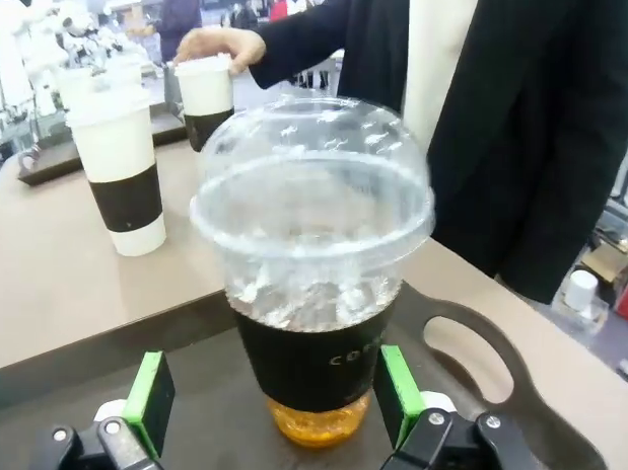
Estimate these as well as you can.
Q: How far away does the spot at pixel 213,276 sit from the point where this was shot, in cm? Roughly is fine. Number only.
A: 34
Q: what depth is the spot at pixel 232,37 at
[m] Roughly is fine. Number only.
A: 0.50
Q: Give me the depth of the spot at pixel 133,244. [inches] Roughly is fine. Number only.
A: 14
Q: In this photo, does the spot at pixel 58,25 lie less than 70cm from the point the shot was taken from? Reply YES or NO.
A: NO
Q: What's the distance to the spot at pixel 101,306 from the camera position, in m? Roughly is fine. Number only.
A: 0.30
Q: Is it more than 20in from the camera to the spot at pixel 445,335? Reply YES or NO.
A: NO
